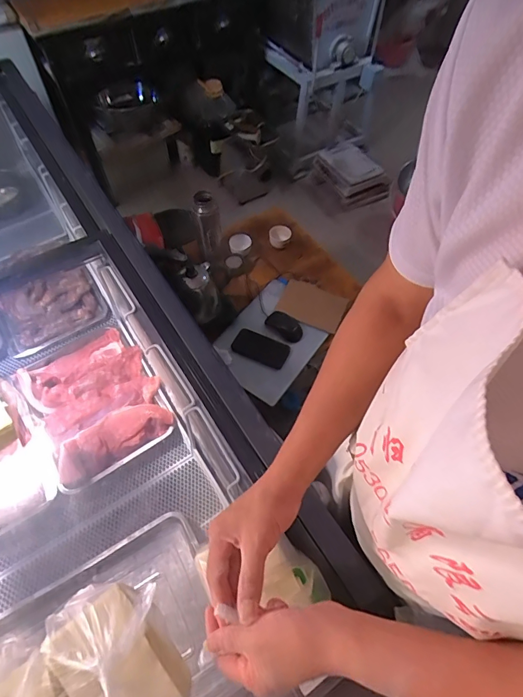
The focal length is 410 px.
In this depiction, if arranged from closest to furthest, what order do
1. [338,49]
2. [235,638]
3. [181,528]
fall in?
[235,638] < [181,528] < [338,49]

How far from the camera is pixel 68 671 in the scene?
1.513ft

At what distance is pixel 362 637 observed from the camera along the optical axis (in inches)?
13.85

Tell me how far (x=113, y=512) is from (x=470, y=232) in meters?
0.95

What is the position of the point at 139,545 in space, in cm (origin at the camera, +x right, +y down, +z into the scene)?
(-26.6, 42.8, 88.4)

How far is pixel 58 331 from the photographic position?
121.6cm

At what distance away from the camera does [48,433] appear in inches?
38.92

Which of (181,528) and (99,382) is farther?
(99,382)

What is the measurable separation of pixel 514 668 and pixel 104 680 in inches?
15.73

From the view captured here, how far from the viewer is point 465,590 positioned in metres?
0.30

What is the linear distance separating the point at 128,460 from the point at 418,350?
0.83 meters

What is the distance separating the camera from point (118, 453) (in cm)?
97.7

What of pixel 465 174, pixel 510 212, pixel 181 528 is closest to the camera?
pixel 510 212

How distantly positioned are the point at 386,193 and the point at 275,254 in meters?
1.43

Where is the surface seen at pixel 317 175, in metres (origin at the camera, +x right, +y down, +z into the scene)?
(0.365, -1.123, 2.642)

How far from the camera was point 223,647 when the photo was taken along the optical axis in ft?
1.35

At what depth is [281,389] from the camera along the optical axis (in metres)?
1.09

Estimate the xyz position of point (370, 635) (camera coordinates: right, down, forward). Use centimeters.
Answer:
(9.5, 25.0, 35.4)

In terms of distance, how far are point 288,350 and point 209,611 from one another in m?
0.78

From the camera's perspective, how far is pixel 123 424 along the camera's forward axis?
1.00 meters

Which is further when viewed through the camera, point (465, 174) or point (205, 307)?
point (205, 307)

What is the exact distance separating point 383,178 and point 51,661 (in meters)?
2.63
